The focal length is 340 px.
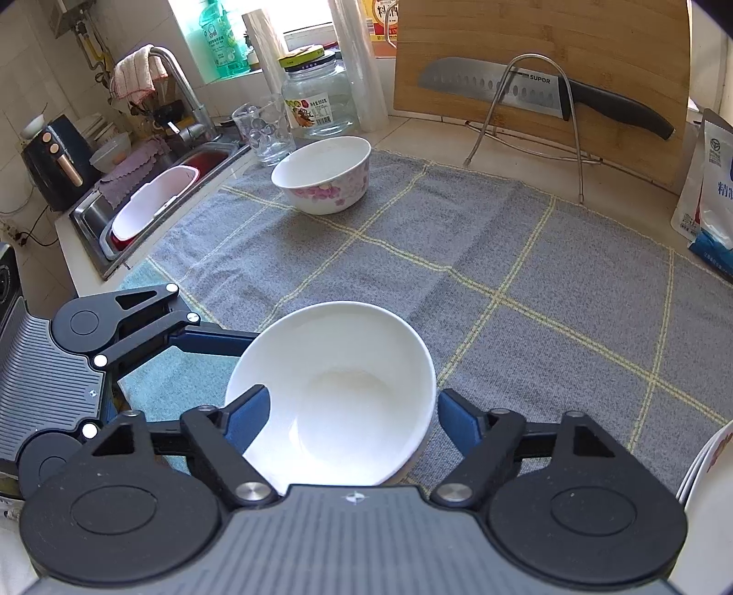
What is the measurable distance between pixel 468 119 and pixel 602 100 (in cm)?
16.2

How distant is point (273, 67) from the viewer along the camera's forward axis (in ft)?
1.50

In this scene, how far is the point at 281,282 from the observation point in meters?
0.32

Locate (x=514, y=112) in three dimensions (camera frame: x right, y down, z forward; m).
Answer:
(0.174, -0.219, 0.293)

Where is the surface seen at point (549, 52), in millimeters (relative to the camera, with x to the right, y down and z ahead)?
(203, -272, 231)

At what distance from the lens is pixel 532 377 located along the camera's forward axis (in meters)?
0.21

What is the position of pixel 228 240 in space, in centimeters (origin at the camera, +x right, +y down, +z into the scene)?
(-15.1, -8.8, 38.3)

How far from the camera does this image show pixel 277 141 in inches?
17.57

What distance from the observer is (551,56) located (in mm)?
232

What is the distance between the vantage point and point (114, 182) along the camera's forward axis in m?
0.81

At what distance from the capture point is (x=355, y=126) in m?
0.49

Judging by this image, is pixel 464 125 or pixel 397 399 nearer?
pixel 397 399

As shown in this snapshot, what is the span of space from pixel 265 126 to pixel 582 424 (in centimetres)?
49.3

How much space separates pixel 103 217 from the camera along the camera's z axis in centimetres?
79.3

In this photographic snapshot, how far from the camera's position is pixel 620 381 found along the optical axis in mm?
188

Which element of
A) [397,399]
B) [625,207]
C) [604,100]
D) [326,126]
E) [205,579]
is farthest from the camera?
[326,126]

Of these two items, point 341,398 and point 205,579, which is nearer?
point 205,579

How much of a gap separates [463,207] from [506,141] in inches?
6.70

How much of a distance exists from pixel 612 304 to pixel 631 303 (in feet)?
0.07

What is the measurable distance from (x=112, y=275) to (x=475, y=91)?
56.1 cm

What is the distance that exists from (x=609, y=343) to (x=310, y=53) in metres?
0.52

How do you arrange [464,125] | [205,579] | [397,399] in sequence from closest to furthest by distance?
[205,579]
[397,399]
[464,125]

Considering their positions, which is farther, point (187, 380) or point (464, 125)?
point (464, 125)
